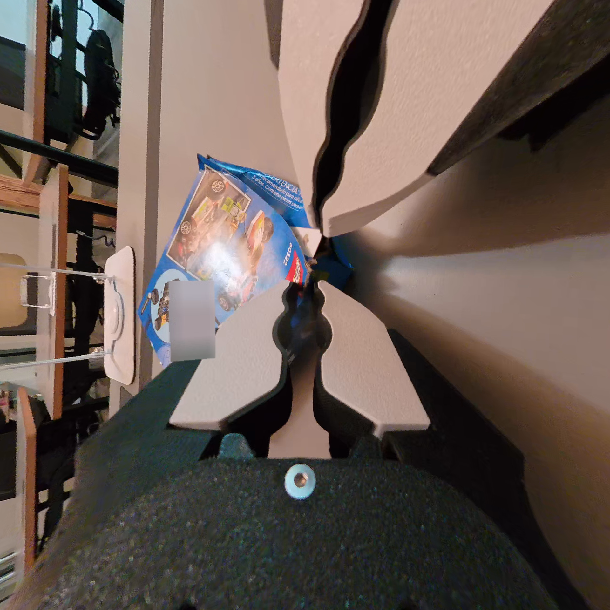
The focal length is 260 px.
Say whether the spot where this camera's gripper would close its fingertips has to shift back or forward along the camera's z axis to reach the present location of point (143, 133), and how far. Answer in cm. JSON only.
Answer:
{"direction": "forward", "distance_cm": 24.8}

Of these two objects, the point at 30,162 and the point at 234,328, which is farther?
the point at 30,162

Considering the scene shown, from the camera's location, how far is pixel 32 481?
118.8cm

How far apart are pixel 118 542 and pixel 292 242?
4.95 inches

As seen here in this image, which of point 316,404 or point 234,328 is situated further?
point 234,328

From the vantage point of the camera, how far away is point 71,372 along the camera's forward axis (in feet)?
4.352

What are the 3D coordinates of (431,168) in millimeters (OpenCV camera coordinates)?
(34, -37, 69)

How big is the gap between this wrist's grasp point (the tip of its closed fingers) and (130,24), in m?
0.631

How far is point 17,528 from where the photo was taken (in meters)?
1.487

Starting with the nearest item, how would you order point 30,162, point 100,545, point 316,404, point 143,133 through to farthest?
point 100,545, point 316,404, point 143,133, point 30,162

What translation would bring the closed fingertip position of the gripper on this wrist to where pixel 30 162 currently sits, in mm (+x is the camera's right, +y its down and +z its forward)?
(-1318, -676, 1085)

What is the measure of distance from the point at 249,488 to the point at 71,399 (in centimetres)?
217.8

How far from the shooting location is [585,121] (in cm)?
9.5

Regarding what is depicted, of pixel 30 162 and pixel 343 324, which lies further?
pixel 30 162

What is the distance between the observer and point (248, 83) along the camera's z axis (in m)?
0.225

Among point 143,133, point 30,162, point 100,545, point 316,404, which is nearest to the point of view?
point 100,545

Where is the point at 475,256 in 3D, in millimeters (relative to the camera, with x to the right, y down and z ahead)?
(78, -22, 117)

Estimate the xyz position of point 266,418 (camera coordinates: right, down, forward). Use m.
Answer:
(-0.010, 0.031, 0.069)

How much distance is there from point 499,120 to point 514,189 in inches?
2.77

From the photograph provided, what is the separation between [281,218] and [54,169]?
1.846 meters

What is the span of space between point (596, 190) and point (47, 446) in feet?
6.505

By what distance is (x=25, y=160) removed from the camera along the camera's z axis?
1.465 m

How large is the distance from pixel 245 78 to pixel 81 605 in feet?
1.021

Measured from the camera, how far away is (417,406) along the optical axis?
68 mm

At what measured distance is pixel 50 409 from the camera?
129.1 centimetres

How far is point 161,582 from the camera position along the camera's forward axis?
3.7 cm

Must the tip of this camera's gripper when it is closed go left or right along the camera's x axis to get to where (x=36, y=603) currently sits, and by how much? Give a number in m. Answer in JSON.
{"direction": "left", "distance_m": 0.038}
